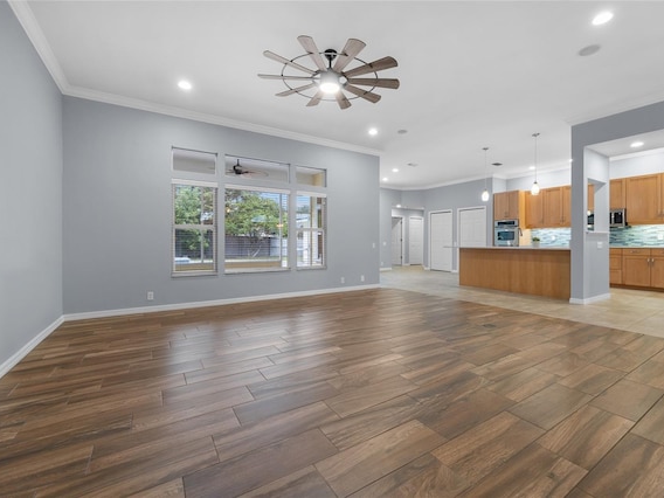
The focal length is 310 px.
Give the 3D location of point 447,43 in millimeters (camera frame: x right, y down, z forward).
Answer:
(1223, -2167, 3268)

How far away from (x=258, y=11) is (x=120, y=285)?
407cm

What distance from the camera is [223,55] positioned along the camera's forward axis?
11.8ft

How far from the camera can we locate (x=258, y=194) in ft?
19.5

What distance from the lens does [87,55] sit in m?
3.66

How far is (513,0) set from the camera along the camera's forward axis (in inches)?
105

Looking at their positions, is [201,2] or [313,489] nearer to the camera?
[313,489]

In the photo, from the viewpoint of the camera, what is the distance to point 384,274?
10185mm

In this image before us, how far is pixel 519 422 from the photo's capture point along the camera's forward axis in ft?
5.83

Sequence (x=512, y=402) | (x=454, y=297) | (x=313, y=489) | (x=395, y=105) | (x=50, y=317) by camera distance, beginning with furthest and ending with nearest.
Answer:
(x=454, y=297)
(x=395, y=105)
(x=50, y=317)
(x=512, y=402)
(x=313, y=489)

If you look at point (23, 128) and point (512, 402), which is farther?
point (23, 128)

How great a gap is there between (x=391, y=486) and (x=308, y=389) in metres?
1.02

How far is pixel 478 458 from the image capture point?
1.48 m

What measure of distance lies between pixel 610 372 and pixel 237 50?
4.68 meters

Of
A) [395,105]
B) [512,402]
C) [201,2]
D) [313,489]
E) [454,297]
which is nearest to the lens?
[313,489]

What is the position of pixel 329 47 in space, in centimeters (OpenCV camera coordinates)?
(-2, -217, 339)

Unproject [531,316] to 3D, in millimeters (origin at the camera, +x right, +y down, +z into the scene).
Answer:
(2843, 955, 4350)

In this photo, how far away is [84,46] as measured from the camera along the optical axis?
11.4 ft

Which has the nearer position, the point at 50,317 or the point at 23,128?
the point at 23,128

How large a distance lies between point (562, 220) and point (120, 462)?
9803mm

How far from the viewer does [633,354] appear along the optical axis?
2.80 meters

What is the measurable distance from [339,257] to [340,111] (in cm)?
291

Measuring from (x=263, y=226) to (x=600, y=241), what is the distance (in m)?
6.18
